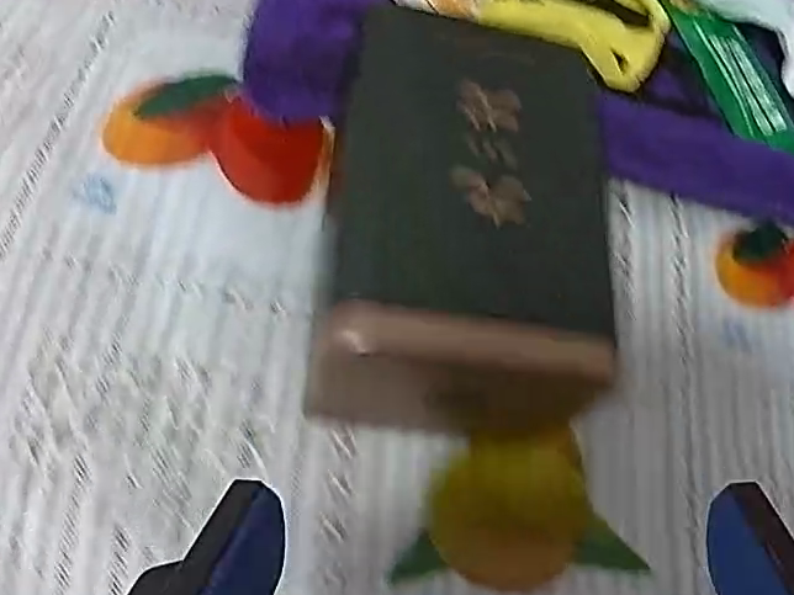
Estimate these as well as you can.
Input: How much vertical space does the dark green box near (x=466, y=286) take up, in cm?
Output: around 6.3 centimetres
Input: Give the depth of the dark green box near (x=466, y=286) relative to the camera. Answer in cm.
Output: around 19.0 centimetres
